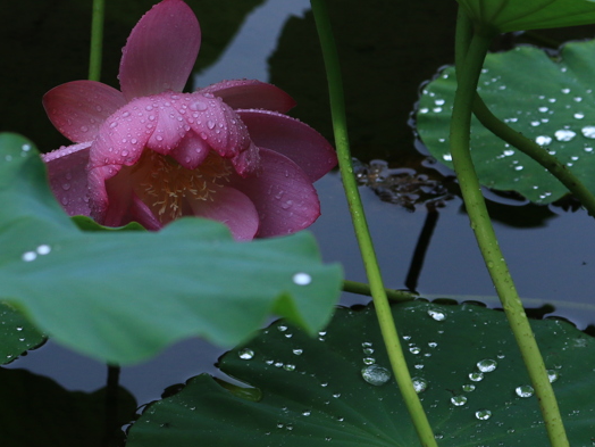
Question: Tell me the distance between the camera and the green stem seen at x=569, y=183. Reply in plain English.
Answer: That's 101.1 cm.

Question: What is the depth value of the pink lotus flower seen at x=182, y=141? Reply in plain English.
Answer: That's 89.3 cm.

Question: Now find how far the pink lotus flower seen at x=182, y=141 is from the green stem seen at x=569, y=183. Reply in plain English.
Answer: Around 28.4 cm, point to point.

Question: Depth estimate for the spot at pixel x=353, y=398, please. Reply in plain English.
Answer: It's about 92.4 cm away.

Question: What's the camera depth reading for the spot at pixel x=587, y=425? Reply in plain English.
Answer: The spot at pixel x=587, y=425 sits about 91.3 cm away.

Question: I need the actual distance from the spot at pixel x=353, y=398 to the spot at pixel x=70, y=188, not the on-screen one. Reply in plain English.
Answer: Roughly 21.5 cm in a straight line.

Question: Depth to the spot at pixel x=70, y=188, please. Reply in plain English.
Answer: Roughly 94.6 cm from the viewpoint.

